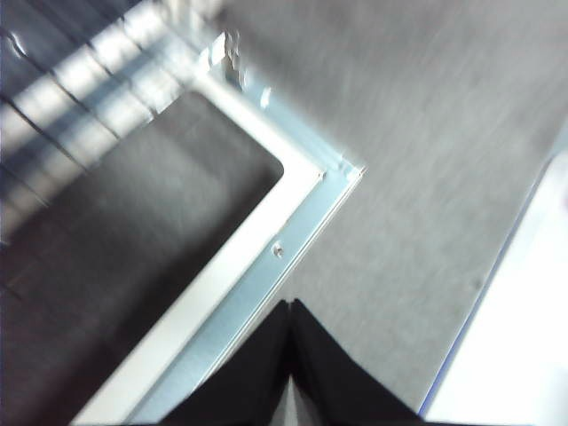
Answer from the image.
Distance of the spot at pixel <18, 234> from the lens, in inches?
9.9 inches
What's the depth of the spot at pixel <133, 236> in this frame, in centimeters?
27.0 centimeters
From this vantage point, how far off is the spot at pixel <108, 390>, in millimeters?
208 millimeters
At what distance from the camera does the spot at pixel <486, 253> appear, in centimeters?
34.8 centimeters
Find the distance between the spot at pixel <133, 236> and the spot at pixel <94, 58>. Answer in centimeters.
11.1 centimeters
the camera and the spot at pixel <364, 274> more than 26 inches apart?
No
